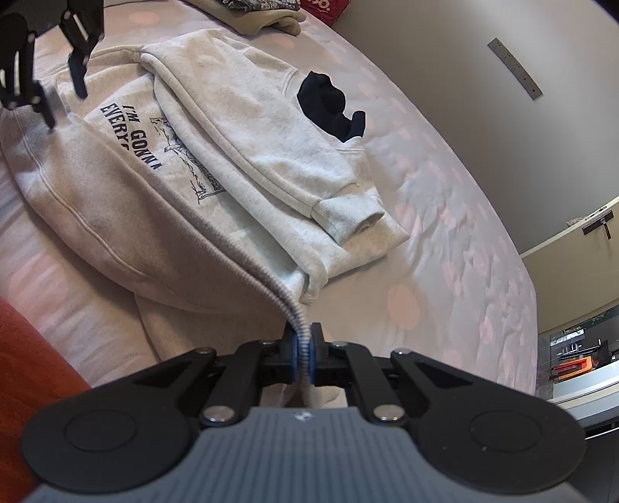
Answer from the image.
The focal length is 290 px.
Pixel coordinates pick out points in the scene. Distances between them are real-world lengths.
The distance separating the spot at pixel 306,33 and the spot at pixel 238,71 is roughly 53.6 centimeters.
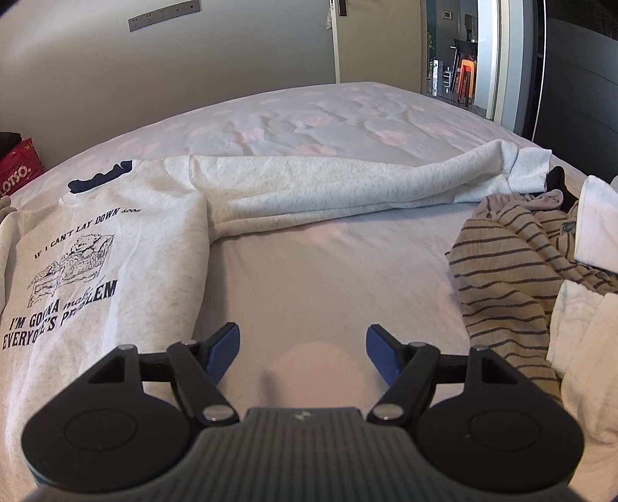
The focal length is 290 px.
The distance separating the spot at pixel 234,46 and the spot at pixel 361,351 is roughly 178.1 centimeters.
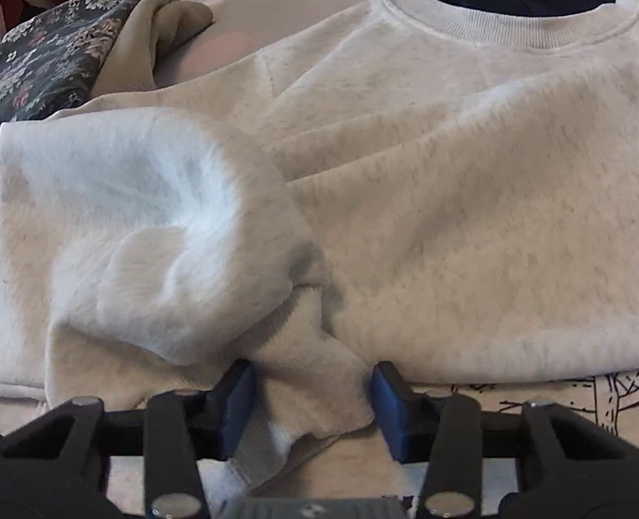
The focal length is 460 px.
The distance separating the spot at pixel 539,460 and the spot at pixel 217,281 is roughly 10.5 centimeters.
